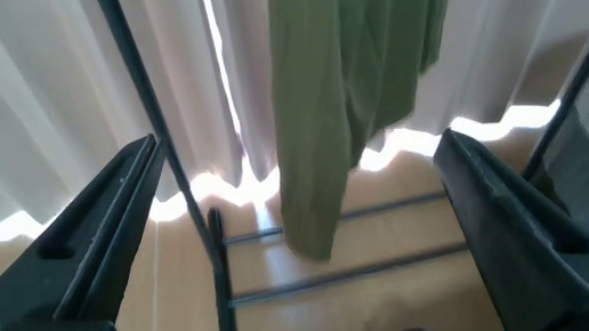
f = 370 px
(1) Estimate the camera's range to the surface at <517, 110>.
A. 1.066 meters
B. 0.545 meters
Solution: A
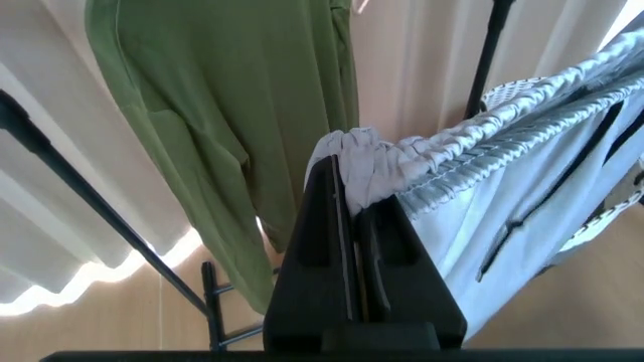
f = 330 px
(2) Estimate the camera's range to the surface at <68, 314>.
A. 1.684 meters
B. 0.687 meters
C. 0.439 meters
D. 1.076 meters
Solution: D
